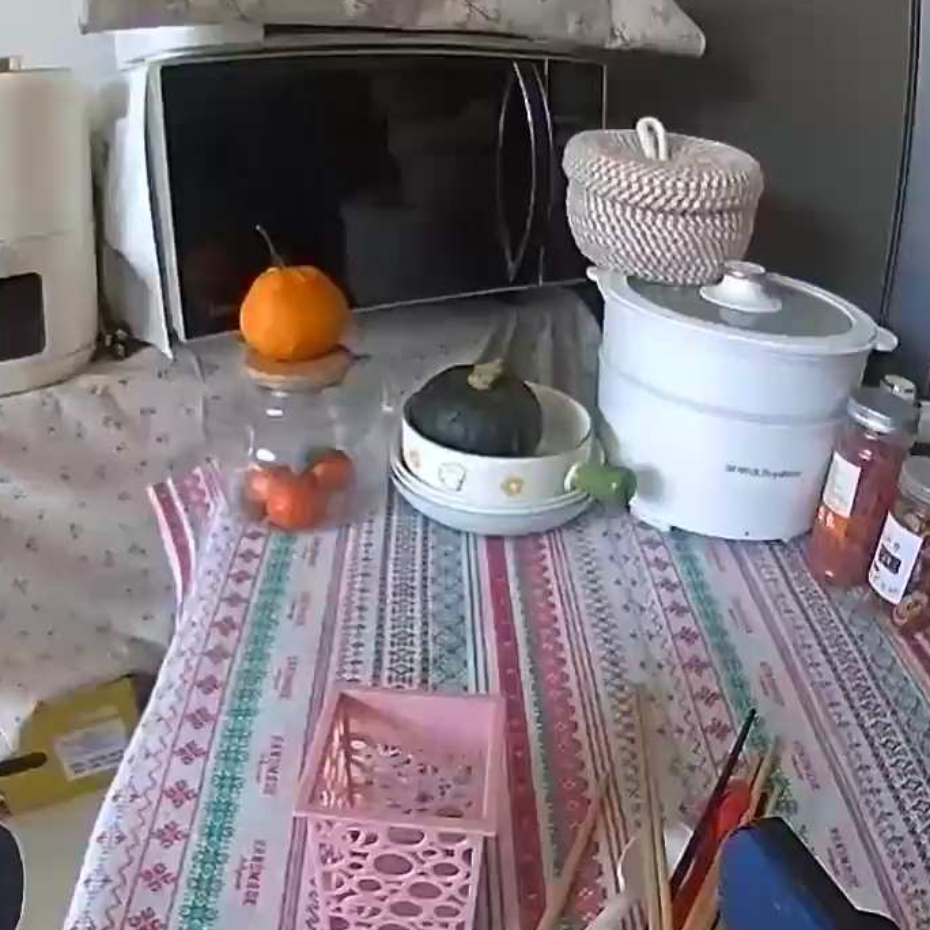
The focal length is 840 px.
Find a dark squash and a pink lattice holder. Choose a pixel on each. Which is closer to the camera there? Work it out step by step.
Dark squash: at (480, 405), depth: about 62.0 cm
Pink lattice holder: at (404, 774), depth: about 39.1 cm
Depths: 39.1 < 62.0
Closer to the camera: pink lattice holder
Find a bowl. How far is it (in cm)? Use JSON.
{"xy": [563, 468], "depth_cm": 61.4}
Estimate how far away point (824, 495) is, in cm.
58.6
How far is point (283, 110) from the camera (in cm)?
61.4
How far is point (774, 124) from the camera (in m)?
0.74
